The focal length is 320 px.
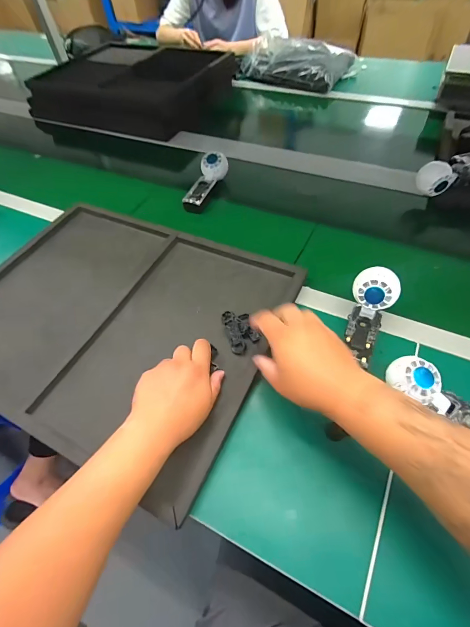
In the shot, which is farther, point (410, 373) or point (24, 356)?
point (24, 356)

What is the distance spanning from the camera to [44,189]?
114.5 cm

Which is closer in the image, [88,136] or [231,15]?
[88,136]

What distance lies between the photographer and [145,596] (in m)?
0.96

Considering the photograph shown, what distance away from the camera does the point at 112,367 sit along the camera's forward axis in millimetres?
517

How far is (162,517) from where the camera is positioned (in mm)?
367

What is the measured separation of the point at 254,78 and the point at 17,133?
0.88m

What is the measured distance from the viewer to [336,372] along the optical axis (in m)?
0.33

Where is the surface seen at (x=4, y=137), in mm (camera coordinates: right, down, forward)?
(-843, -641, 1177)

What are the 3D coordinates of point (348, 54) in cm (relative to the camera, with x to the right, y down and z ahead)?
(38.5, -88.0, 109.4)

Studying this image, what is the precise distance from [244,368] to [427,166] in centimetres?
56.3

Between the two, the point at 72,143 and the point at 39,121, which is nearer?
the point at 39,121

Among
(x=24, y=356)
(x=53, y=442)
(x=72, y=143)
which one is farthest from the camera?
(x=72, y=143)

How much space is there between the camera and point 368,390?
1.024ft

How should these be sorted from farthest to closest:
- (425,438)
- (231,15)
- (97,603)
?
(231,15), (97,603), (425,438)

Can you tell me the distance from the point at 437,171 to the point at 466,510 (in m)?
0.61

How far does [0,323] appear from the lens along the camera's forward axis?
551 mm

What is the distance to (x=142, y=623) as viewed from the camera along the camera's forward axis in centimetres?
92.5

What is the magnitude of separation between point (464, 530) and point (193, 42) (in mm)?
1634

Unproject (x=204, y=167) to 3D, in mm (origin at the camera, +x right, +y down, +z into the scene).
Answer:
(-74, -349, 772)

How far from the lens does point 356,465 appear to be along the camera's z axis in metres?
0.40

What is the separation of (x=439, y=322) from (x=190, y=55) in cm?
120.7

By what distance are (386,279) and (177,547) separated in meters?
1.04
